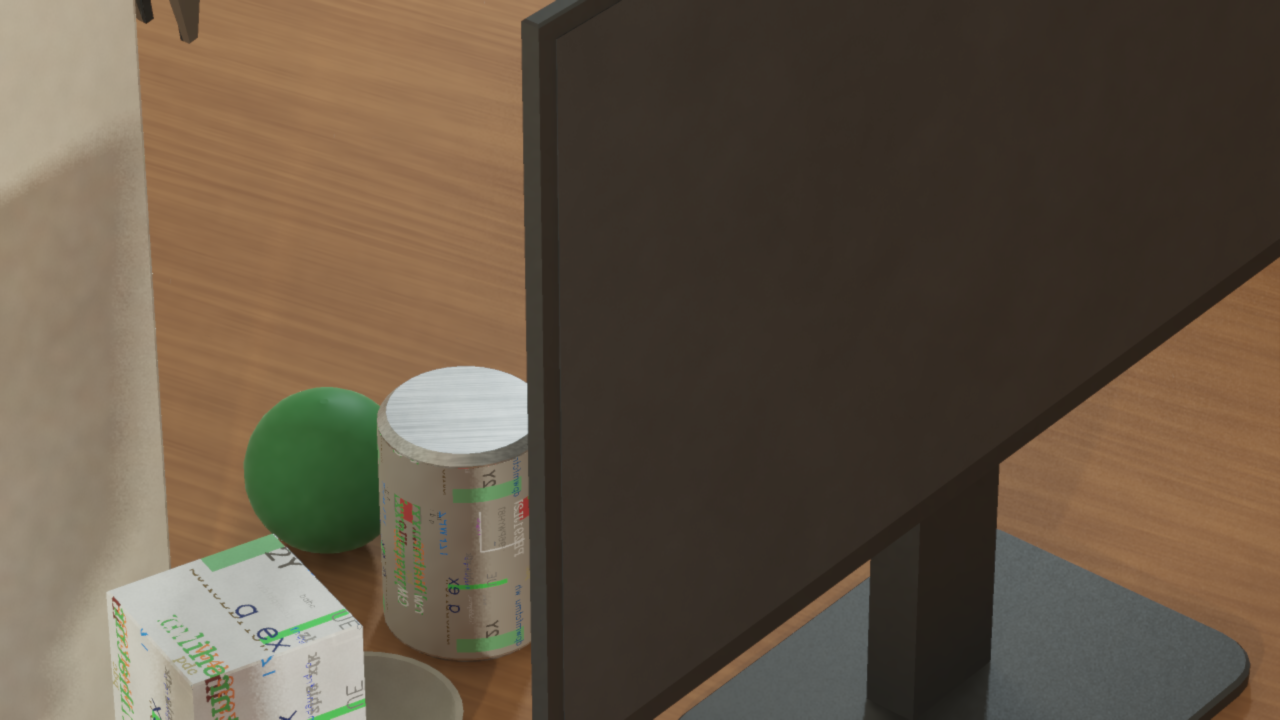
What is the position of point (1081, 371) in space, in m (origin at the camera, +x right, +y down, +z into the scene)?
(0.185, 0.005, 2.174)

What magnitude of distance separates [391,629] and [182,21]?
29.8cm

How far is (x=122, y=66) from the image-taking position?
2.02 m

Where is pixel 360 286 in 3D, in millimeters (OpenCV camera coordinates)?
(-134, -35, 2491)

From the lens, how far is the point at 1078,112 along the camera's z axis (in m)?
2.09

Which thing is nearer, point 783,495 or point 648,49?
point 648,49

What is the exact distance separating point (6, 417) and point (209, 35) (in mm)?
716

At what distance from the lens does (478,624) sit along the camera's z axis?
2.23 metres

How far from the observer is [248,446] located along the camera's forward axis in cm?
228.9

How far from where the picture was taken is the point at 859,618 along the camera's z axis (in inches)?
88.64

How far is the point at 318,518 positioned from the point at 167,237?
304 millimetres

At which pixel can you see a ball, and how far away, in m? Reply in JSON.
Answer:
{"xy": [317, 470], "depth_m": 2.261}

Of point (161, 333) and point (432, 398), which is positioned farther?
point (161, 333)

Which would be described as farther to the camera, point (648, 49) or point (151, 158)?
point (151, 158)

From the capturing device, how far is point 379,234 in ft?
8.30

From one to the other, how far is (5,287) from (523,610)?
350mm

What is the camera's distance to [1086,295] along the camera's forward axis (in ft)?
7.07

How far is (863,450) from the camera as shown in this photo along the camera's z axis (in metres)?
2.06
